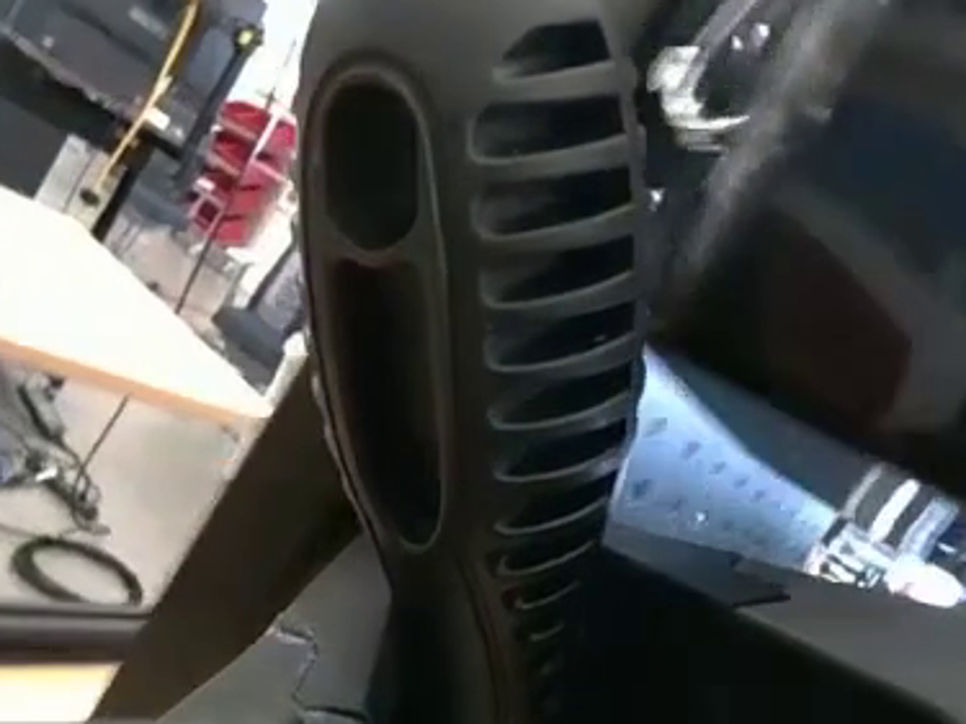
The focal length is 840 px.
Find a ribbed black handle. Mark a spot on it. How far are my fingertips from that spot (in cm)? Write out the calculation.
Where the fingertips would meet: pixel (483, 561), depth ≈ 11.0 cm
Ribbed black handle: pixel (470, 145), depth ≈ 6.2 cm
Forward = object depth - fingertip depth = 6.2 - 11.0 = -4.8 cm
Right of the fingertips ≈ -0.5 cm
Down from the fingertips ≈ -3.9 cm
Total distance = √(forward² + right² + down²) = √((-4.8)² + (-0.5)² + (-3.9)²) = 6.2 cm
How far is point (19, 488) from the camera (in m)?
2.321
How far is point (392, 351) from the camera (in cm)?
7.0
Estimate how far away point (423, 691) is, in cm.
8.1
